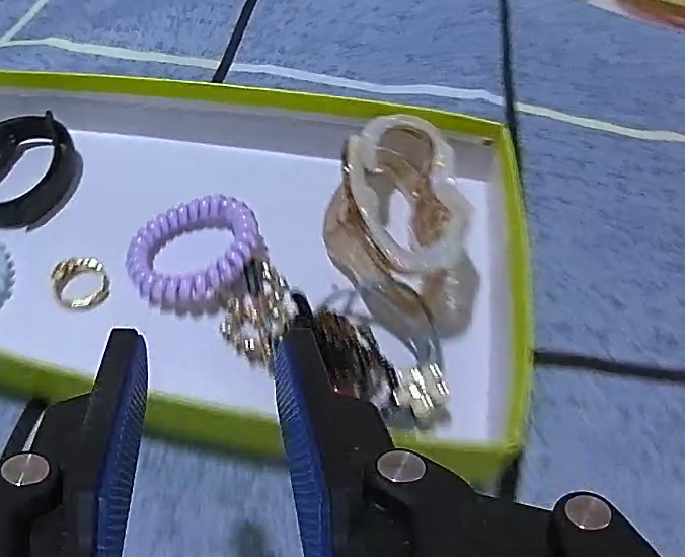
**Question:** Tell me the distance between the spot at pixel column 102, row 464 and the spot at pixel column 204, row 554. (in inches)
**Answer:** About 4.4 in

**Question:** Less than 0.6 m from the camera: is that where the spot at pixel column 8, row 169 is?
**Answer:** Yes

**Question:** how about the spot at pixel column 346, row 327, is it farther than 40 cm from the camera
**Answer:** No

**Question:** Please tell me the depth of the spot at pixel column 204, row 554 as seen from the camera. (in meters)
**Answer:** About 0.176 m

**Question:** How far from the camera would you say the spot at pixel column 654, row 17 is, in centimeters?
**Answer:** About 39.4 cm

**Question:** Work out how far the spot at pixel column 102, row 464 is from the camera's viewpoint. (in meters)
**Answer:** About 0.080 m

